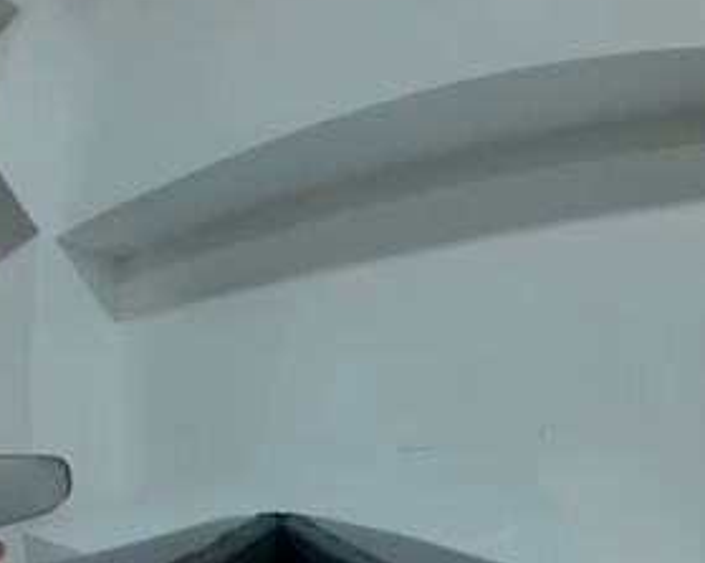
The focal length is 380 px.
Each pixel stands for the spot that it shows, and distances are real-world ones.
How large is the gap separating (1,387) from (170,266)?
419mm

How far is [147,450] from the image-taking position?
62.4 centimetres

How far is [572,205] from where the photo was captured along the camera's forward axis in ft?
1.871

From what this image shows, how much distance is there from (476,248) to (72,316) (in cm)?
74.1

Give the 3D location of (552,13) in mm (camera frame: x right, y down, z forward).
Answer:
(286, -375, 464)

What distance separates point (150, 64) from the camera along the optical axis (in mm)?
652

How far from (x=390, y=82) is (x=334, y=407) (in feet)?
1.566

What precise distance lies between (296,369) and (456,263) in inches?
11.91

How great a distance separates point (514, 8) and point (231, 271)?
62.3 centimetres

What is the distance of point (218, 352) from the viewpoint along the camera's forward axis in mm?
645

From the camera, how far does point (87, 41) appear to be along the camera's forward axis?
0.775m

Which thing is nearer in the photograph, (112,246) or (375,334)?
(375,334)

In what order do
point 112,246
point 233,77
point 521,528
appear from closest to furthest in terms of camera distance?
1. point 521,528
2. point 233,77
3. point 112,246

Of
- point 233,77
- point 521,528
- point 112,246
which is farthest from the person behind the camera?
point 112,246

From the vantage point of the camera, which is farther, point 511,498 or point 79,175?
point 79,175

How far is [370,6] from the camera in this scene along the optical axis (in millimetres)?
542

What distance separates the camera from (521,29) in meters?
0.469

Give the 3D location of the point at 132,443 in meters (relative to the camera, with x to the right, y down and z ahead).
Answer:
(-0.432, 0.319, 0.636)

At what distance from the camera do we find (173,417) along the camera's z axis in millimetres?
630

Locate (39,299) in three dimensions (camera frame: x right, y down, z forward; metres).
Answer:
(-0.565, 0.021, 0.556)

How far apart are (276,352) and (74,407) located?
1.325ft

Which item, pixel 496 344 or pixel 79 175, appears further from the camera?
pixel 79 175

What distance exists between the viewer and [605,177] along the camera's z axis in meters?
0.568
